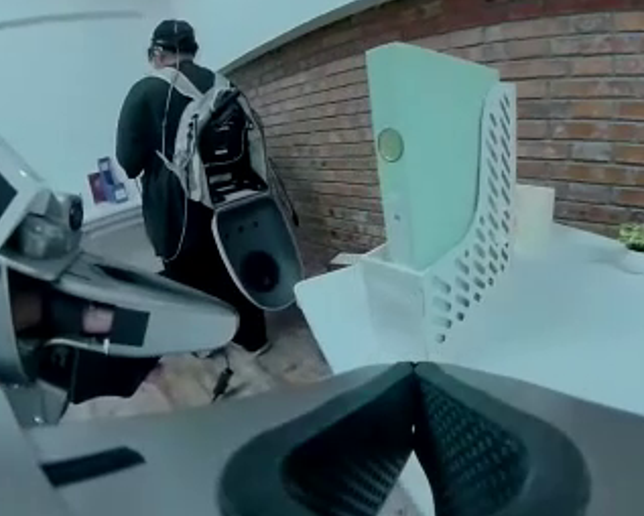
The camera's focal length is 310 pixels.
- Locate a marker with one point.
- not in view
